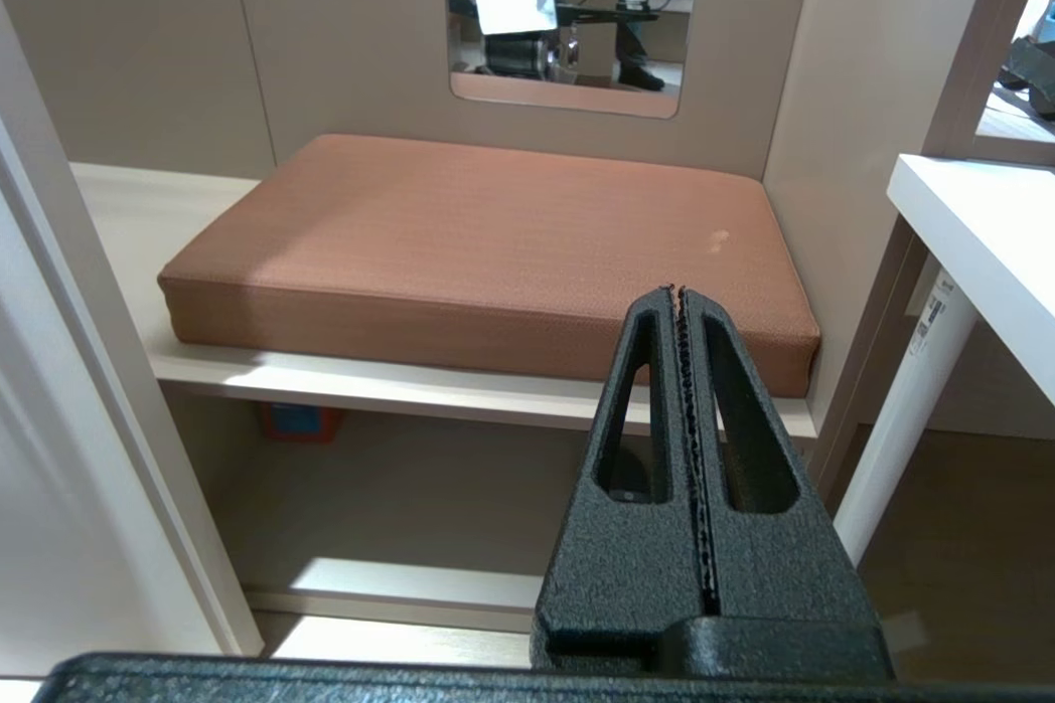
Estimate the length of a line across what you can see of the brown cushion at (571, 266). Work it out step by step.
Real size: about 66.4 cm
Edges: (200, 233), (802, 287)
Size in the image = sqrt((802 - 200)^2 + (287 - 233)^2) = 604 px
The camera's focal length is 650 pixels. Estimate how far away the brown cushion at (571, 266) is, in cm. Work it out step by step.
Depth = focal length * real size / size in the image = 650 * 66.4 / 604 = 71.5 cm
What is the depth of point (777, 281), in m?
0.736
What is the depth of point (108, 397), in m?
0.557
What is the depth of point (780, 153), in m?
0.912
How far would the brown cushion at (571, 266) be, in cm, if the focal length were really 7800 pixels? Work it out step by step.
Depth = focal length * real size / size in the image = 7800 * 66.4 / 604 = 857.5 cm
